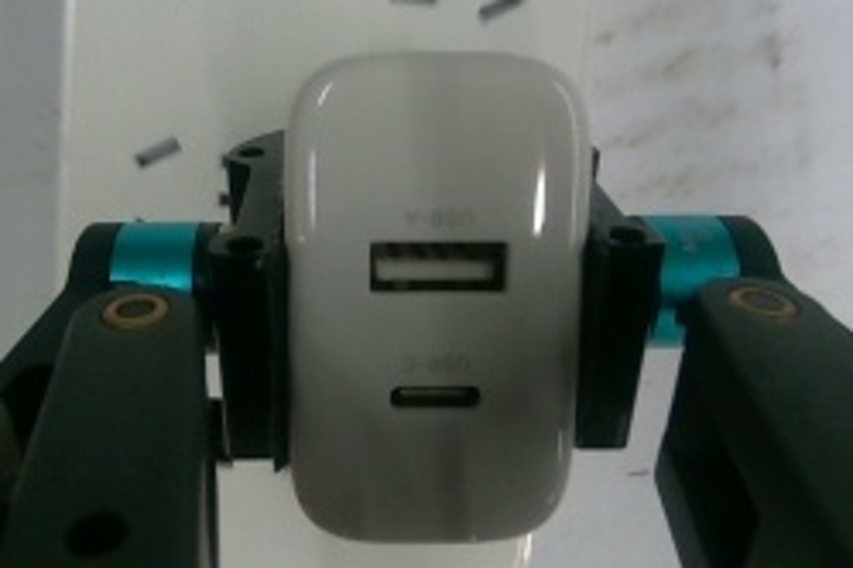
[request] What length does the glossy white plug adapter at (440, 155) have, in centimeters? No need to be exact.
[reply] ~6 cm
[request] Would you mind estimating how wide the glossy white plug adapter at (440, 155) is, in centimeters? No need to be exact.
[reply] ~3 cm
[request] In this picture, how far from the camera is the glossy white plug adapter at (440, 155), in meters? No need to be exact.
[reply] ~0.08 m
